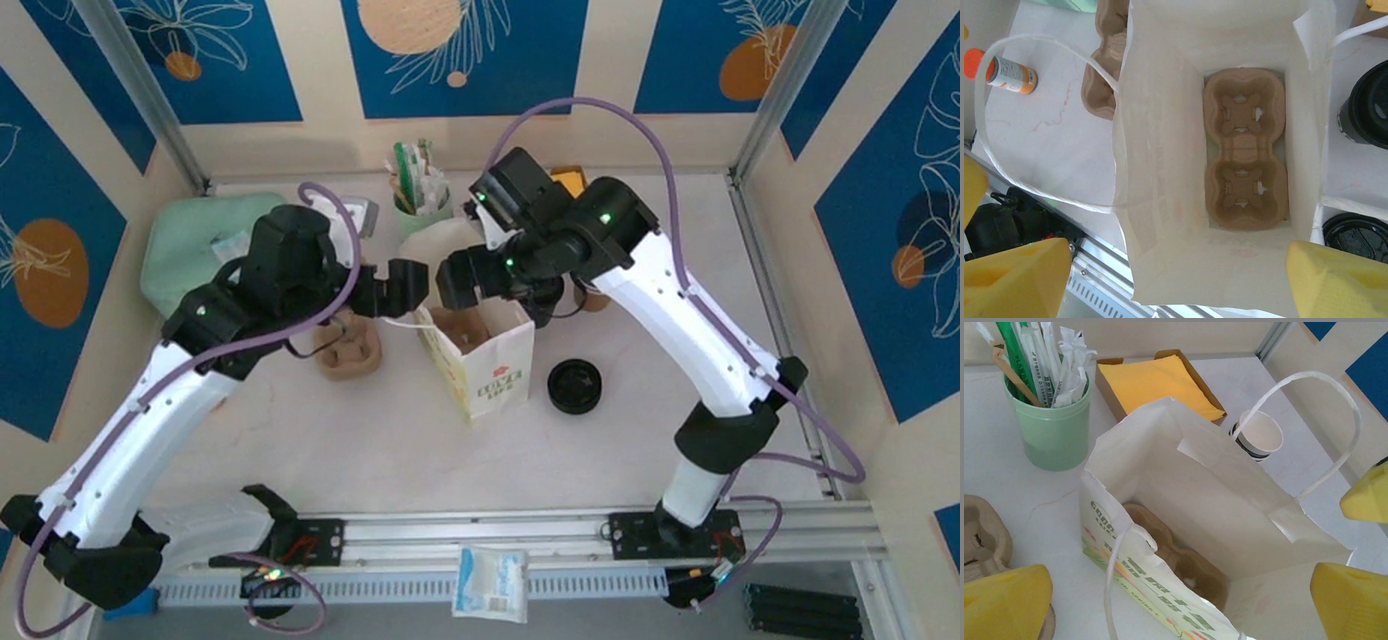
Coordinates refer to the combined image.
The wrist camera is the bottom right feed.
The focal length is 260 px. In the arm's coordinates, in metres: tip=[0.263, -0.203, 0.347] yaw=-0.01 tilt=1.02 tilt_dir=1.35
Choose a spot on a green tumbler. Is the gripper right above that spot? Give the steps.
Green tumbler: at (1053, 429)
Spot straight below the gripper: (1104, 619)
Offset right in the picture ≈ -0.105 m
Offset up in the picture ≈ 0.218 m
Picture right, in the arm's axes = (cos(yaw), sin(yaw)) = (cos(-0.01), sin(-0.01)) = (1.000, -0.010)
Picture up, in the arm's axes = (-sin(yaw), cos(yaw)) = (0.010, 1.000)
Move = offset right × picture right + offset up × picture up = -0.105 × (1.000, -0.010) + 0.218 × (0.010, 1.000) = (-0.103, 0.219) m
New position = tip + move = (0.263, -0.203) + (-0.103, 0.219) = (0.160, 0.016) m
Distance to move = √((-0.103)² + 0.219²) = 0.242 m
Lined up (within 0.02 m)? 0.242 ≥ 0.02, so no
